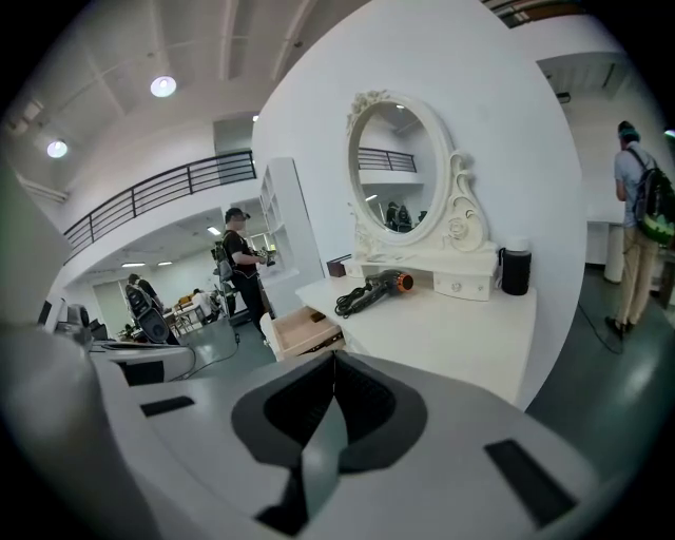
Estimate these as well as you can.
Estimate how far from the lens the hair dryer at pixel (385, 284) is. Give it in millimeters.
I'd say 509 millimeters.

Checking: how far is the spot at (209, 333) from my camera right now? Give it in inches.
Close to 94.5 inches.

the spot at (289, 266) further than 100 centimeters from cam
Yep

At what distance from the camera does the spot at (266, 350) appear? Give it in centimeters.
About 160.6 centimeters.

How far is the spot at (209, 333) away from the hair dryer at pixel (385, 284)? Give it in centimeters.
Looks like 334.6 centimeters.

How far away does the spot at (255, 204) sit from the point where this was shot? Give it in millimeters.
Maybe 3427 millimeters.

